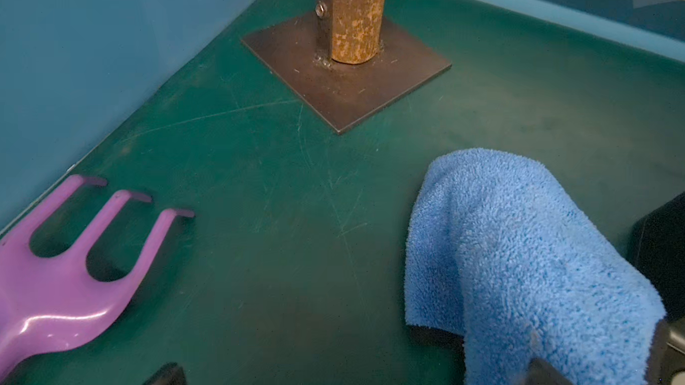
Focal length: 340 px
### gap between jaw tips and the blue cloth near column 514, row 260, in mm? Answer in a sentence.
Measured at the fingertips, my distance to the blue cloth near column 514, row 260 is 74 mm.

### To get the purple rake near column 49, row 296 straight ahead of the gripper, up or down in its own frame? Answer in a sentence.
To aim directly at the purple rake near column 49, row 296, the end effector must shift, in its own frame, down.

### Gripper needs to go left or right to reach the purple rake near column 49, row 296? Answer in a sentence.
Relative to the gripper, the purple rake near column 49, row 296 is on the left.

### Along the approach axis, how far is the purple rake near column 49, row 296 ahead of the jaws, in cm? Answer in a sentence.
To be level with the purple rake near column 49, row 296, the gripper must still advance 4.7 cm.

